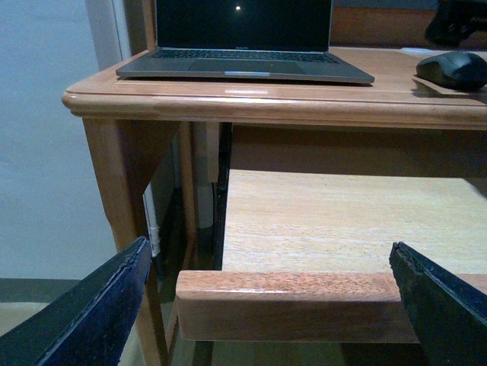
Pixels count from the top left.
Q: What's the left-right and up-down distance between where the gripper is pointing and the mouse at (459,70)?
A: right by 238 millimeters / up by 13 millimeters
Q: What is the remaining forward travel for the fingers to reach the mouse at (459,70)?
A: 286 millimeters
